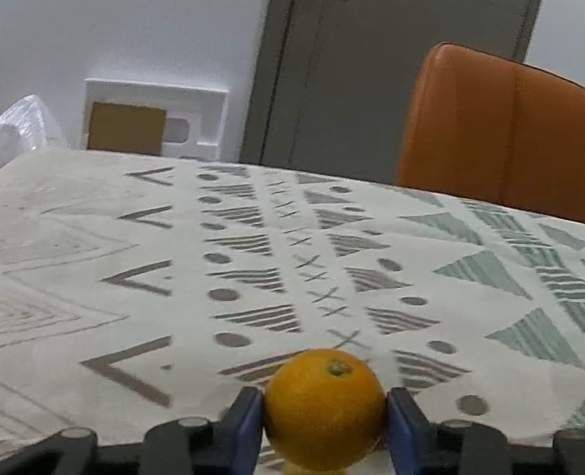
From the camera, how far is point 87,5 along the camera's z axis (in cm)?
144.6

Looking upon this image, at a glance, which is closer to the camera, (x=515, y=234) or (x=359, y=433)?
(x=359, y=433)

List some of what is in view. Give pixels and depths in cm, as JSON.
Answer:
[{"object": "orange chair", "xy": [512, 138], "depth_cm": 81.7}]

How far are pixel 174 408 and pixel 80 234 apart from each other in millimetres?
169

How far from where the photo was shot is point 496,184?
816 mm

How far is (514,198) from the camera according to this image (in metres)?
0.840

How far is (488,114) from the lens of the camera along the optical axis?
2.544 feet

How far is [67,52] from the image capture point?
4.921 ft

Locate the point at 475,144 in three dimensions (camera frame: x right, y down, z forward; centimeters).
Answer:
(27.4, -14.4, 77.1)

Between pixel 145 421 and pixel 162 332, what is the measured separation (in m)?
0.057

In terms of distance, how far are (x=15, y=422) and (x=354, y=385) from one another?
15.3cm

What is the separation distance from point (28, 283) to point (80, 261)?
0.134 feet

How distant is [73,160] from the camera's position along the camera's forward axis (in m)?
0.462

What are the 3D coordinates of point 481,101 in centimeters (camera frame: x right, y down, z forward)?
(28.7, -21.3, 76.8)

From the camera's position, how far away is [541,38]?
1.563 m

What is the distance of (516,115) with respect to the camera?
811 mm

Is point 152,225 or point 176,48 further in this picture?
point 176,48

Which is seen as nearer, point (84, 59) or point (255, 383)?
point (255, 383)
